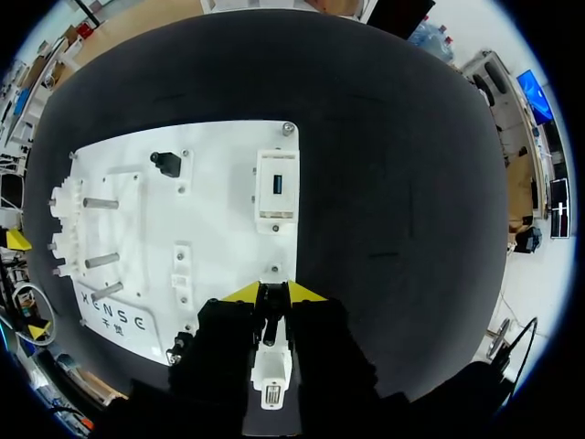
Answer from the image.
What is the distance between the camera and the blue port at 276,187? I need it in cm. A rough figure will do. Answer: The depth is 13 centimeters.
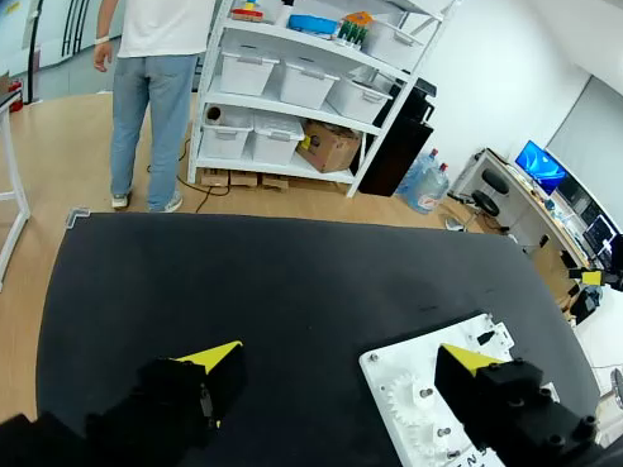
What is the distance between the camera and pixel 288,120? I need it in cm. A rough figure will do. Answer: The depth is 154 centimeters.
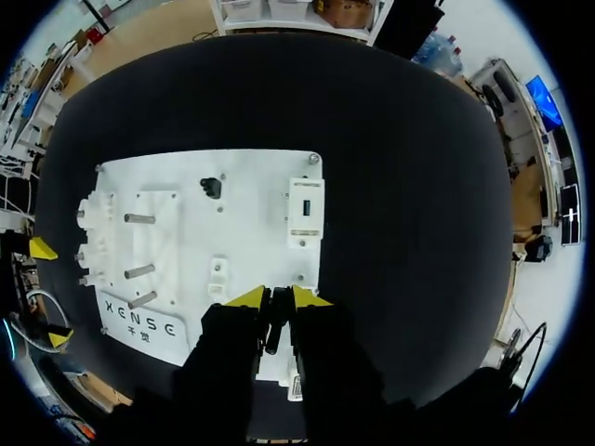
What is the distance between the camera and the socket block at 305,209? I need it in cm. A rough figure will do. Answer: The depth is 16 centimeters.
